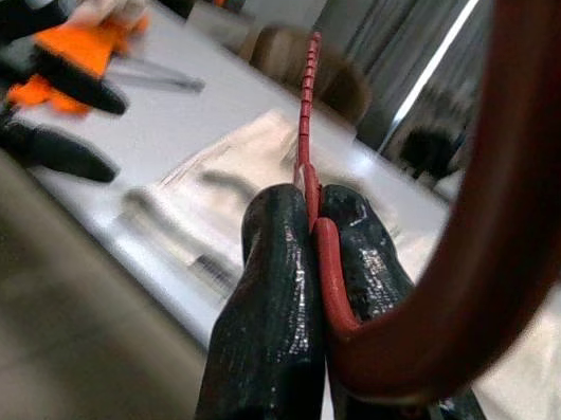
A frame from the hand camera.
distance from the hook at [534, 150] to pixel [553, 21]	1.1 centimetres.
camera depth of the hook at [534, 150]	3.7 centimetres.
nearest pick (pixel [381, 263], pixel [553, 21])	Pixel [553, 21].
pixel [270, 193] depth (from camera)	8.5 centimetres.
pixel [236, 207] camera range	43.4 centimetres.
pixel [531, 115] depth	3.7 centimetres.
depth reading for pixel [197, 203]	41.0 centimetres.
dist pixel [531, 115] to pixel [197, 203]	38.6 centimetres.
